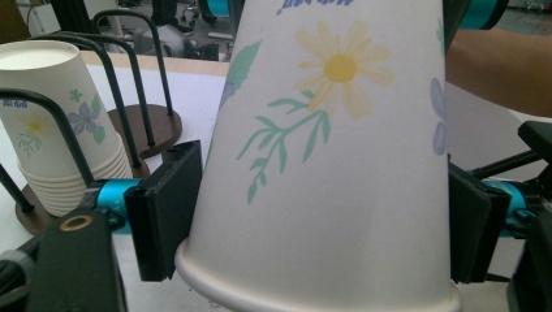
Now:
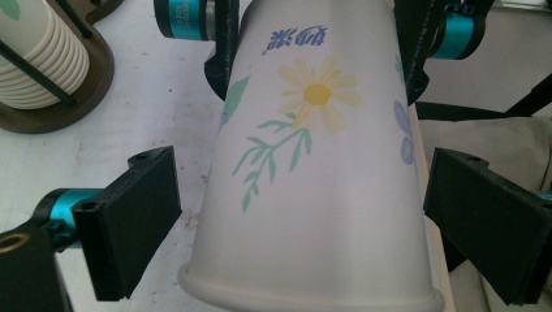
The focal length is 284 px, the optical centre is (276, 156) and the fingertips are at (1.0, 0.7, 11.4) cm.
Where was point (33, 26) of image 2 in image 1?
[106, 150]
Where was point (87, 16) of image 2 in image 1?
[142, 153]
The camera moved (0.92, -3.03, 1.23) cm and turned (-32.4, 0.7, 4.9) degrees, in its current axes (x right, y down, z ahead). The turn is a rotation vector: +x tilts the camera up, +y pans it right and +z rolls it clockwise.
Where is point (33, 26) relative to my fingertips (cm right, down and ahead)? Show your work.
Match in image 1: (106, 150)
Lens distortion: small
With the camera's turn undone = (106, 150) rotated by (32.4, -0.7, -4.9) degrees = (62, -14)
Parallax in y = -14 - 26 = -40 px
Pixels from centre = -14 - 156 = -170 px
Depth = (focal length * move down - pixels from centre * move ahead) / parallax = (284 * (-3.03) - (-170) * 1.23) / (-40) = (-860.52 - (-209.1)) / (-40) = -651.42 / (-40) = 16.3 cm
Right of the camera ~ -14.1 cm
Down from the camera ~ -7.5 cm
From the fingertips = (right, down, depth) - fingertips = (-14.1, -7.5, 16.3) - (1.0, 0.7, 11.4) = (-15.1, -8.2, 4.9) cm
Between the fingers? no
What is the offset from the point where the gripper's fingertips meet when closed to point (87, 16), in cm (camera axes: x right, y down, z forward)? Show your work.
Match in image 1: (142, 153)
Lens distortion: small, but the point shifts too little to triangulate reliably
Depth ~ 24.6 cm
Right of the camera ~ -16.5 cm
Down from the camera ~ -12.3 cm
From the fingertips = (right, down, depth) - fingertips = (-16.5, -12.3, 24.6) - (1.0, 0.7, 11.4) = (-17.5, -13.0, 13.2) cm
Between the fingers? no
